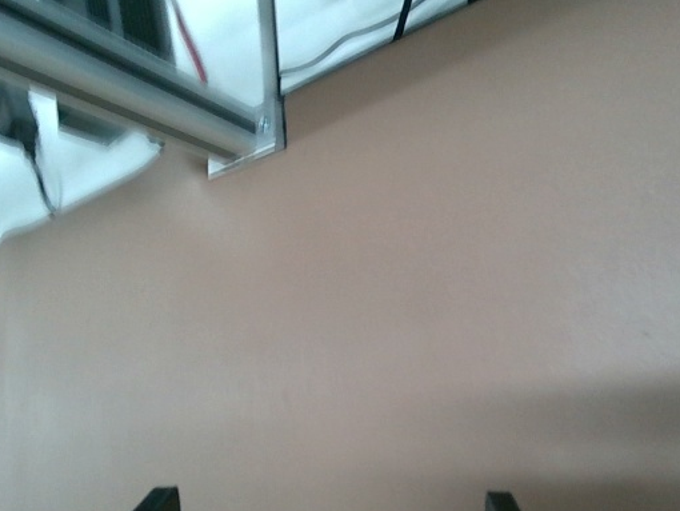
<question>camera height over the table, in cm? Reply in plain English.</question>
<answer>It's 29.5cm up.</answer>
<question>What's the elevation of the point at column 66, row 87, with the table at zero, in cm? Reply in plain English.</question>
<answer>Its height is 15.4cm.</answer>
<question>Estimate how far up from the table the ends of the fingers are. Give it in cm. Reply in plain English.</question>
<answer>The drop is 16.0cm.</answer>
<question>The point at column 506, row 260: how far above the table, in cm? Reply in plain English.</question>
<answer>Its height is 0.0cm.</answer>
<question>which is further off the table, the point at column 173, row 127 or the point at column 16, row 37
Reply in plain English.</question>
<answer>It's the point at column 16, row 37.</answer>
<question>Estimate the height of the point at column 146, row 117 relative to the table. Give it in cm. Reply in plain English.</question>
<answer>Its height is 10.2cm.</answer>
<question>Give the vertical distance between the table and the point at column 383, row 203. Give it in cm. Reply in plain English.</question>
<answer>Its height is 0.0cm.</answer>
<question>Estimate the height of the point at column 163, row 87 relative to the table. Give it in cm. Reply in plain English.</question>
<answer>It's 9.8cm up.</answer>
